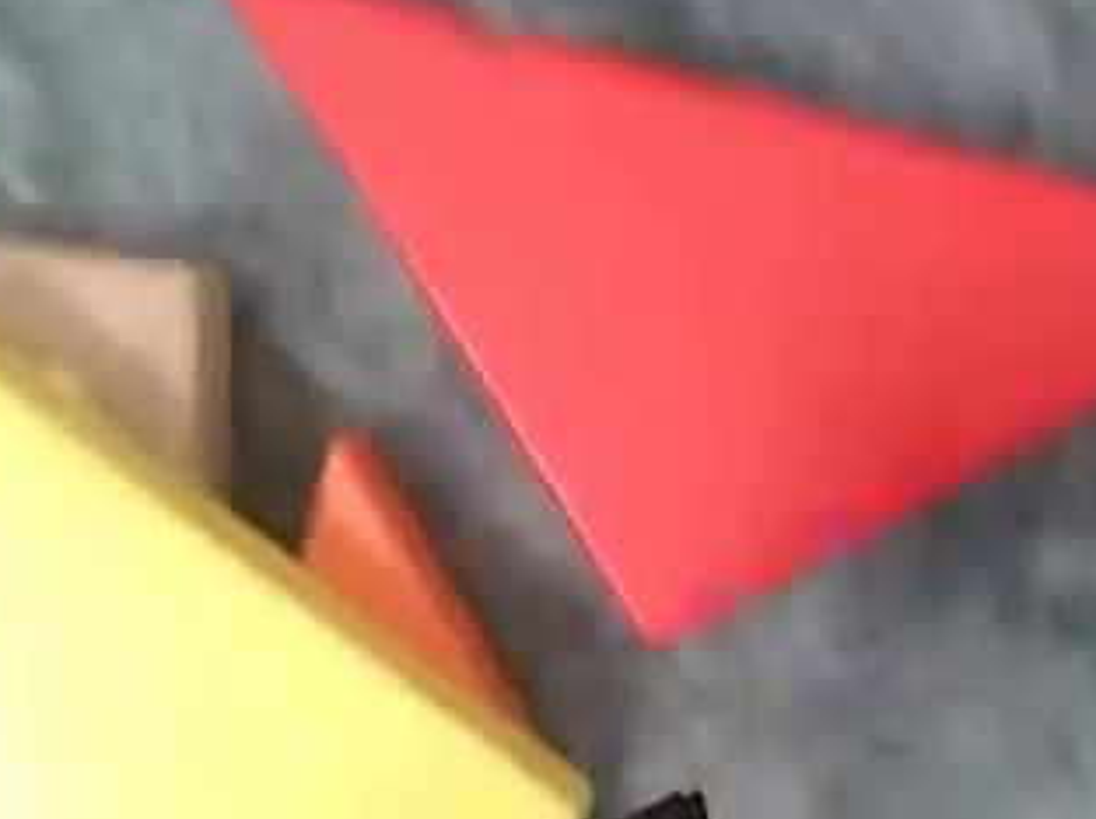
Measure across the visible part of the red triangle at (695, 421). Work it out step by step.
Actual span ≈ 4.8 cm
Edges: (639, 631), (781, 100)
Span in pixels = √((781 - 639)² + (631 - 100)²) = 550 px
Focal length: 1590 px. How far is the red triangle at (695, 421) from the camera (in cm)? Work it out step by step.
Distance = focal length · actual span / span in pixels = 1590 · 4.8 / 550 = 13.9 cm
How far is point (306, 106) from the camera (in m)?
0.135
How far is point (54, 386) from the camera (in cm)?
14.0
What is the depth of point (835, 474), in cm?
14.0
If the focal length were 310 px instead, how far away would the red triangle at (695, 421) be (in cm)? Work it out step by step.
Distance = focal length · actual span / span in pixels = 310 · 4.8 / 550 = 2.7 cm
